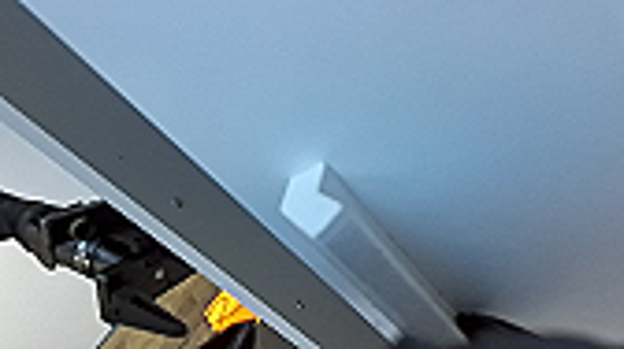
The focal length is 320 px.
The distance from the camera to the surface at (131, 250) comes out to thirty-one centimetres.
The Euclidean distance from the surface at (165, 324) to the surface at (124, 313) measures four centimetres.
The scene depth at the surface at (124, 313) is twenty-seven centimetres.
The scene depth at the surface at (131, 298) is twenty-eight centimetres.
